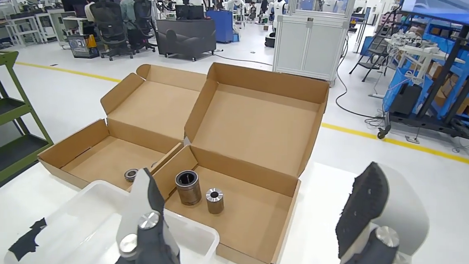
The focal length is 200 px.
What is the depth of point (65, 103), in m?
1.789
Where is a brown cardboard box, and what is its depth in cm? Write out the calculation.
Pixel: (147, 109)
Opposite edges: (73, 184), (196, 73)
Apparent size = sqrt((196 - 73)**2 + (184 - 73)**2) = 166 px
True size ~ 46.8 cm
Distance from the camera = focal length * true size / apparent size = 200 * 46.8 / 166 = 56.4 cm
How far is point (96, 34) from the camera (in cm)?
273.5
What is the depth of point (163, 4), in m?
2.626
